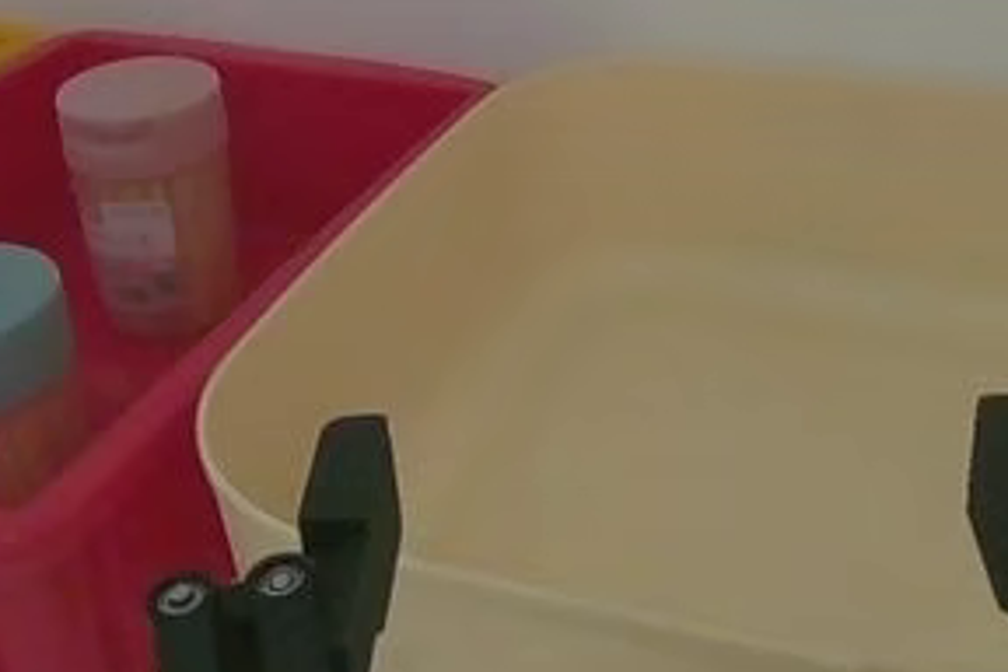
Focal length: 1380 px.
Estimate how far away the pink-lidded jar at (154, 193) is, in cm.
44.5
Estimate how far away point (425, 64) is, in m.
0.509
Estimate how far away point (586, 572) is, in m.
0.362
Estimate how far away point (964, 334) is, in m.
0.454
